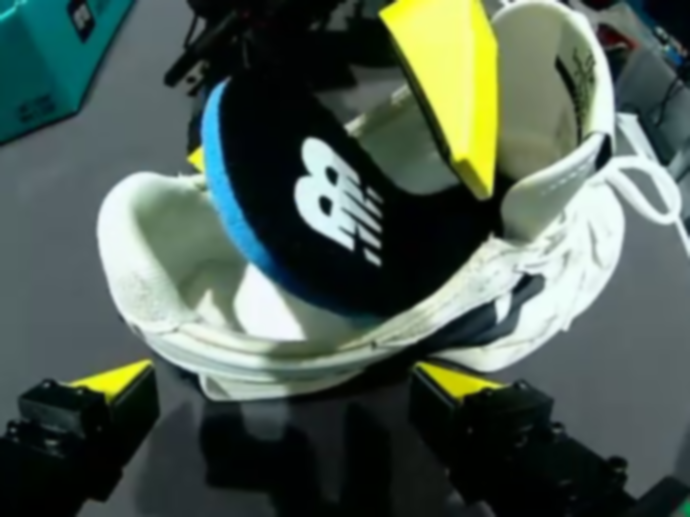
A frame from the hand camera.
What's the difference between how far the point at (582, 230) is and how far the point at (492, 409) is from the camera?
8.0 centimetres
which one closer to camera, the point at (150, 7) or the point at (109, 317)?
the point at (109, 317)
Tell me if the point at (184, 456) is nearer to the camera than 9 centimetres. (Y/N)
N
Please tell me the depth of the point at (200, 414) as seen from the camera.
16.8 centimetres
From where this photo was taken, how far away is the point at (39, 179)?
22.4 centimetres
